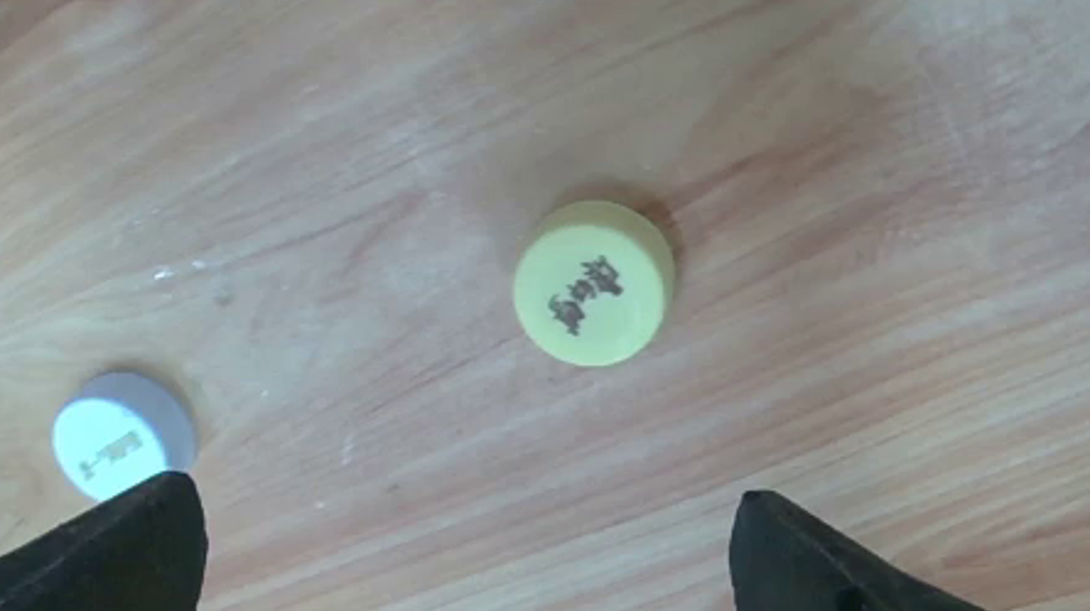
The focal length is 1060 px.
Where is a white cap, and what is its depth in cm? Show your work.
Position in the image: (121, 428)
Opposite edges: (55, 455), (184, 408)
Apparent size = sqrt((184 - 55)^2 + (455 - 408)^2) = 137 px
Real size: about 3.2 cm
Distance from the camera = focal length * real size / apparent size = 1060 * 3.2 / 137 = 24.8 cm
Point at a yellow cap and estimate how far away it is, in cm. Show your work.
Position in the image: (597, 261)
Opposite edges: (558, 358), (630, 213)
Apparent size = sqrt((630 - 558)^2 + (358 - 213)^2) = 162 px
Real size: about 3.1 cm
Distance from the camera = focal length * real size / apparent size = 1060 * 3.1 / 162 = 20.3 cm
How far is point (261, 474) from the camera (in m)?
0.25
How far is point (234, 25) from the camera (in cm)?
20.1
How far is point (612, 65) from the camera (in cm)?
18.8
